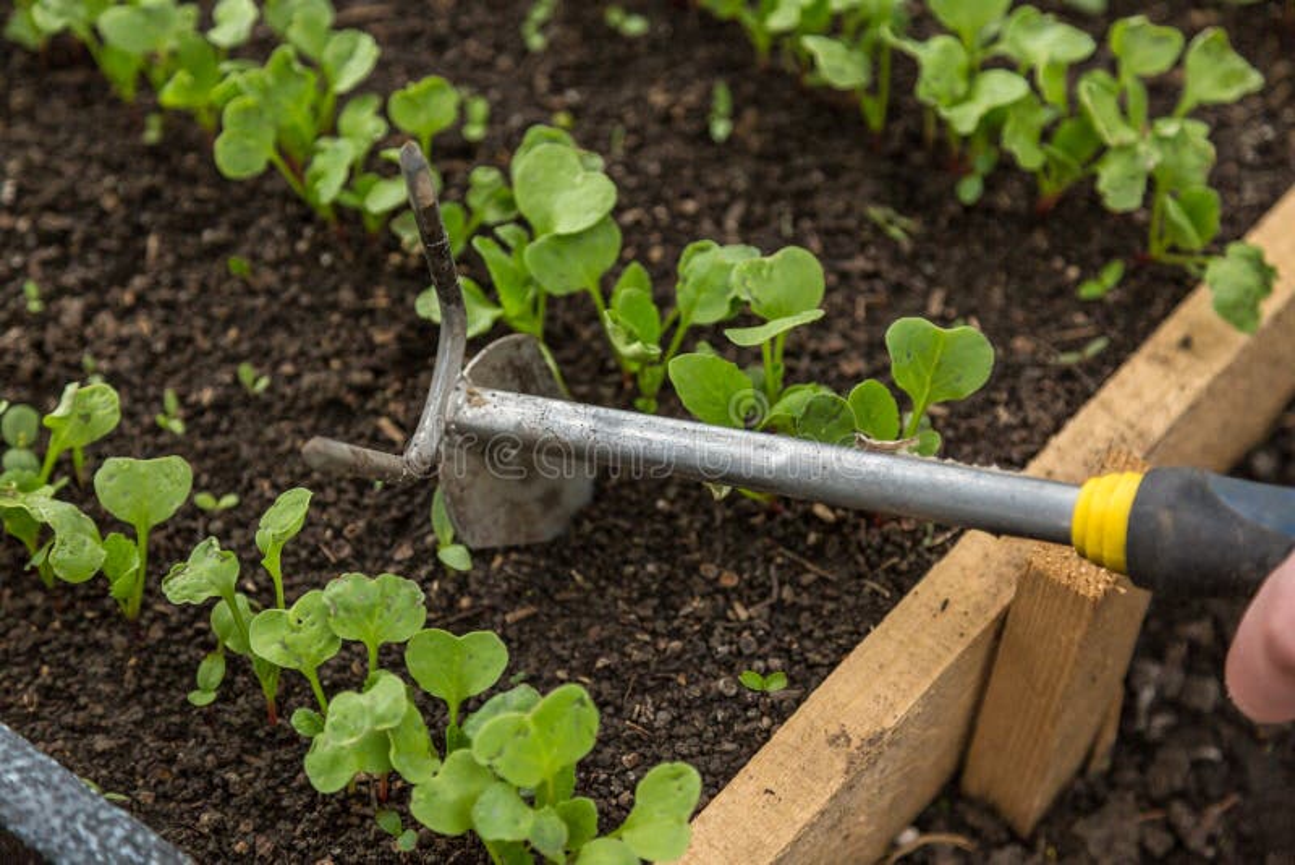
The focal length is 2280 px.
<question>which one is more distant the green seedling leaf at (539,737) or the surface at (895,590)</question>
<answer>That would be the surface at (895,590).</answer>
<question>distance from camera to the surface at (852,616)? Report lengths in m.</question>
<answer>0.710 metres from the camera.</answer>
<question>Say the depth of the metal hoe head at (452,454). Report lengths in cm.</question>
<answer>Somewhere near 70.1 centimetres.</answer>
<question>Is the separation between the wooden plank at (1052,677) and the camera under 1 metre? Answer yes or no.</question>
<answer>yes</answer>
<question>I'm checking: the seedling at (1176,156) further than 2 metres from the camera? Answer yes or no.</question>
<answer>no</answer>
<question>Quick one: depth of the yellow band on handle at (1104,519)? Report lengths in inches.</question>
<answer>Its depth is about 24.3 inches.</answer>
